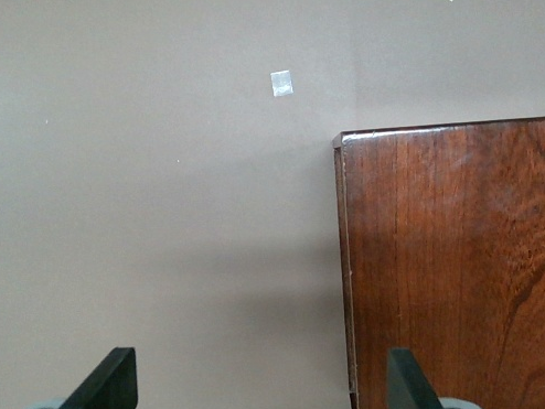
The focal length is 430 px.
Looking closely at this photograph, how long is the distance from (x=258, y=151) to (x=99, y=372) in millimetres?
428

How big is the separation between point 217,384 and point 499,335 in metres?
0.384

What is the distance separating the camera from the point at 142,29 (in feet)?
1.767

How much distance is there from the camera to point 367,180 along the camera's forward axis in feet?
1.091

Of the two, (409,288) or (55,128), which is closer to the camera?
(409,288)

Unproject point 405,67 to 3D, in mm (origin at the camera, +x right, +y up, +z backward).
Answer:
(164, 168, -516)

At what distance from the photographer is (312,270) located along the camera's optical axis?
55.6 centimetres

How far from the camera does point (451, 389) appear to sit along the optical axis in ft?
1.136

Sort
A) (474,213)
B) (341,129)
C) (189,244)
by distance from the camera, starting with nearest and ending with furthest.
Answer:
(474,213) → (341,129) → (189,244)

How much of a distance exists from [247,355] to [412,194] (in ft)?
1.163

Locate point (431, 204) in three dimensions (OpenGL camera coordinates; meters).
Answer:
(0.125, 0.000, -0.330)

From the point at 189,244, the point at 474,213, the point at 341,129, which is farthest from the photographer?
the point at 189,244

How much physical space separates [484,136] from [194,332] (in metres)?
0.436

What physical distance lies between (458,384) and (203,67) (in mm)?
443

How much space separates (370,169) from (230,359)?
36.9 centimetres

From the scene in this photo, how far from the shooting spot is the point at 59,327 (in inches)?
23.58

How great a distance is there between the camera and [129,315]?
0.587m

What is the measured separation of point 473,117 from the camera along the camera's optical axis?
1.690 ft

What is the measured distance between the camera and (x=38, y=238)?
0.586m

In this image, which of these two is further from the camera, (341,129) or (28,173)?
(28,173)

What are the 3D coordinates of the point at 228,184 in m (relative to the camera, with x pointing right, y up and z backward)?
(-0.056, 0.026, -0.553)

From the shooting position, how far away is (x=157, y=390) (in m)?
0.596
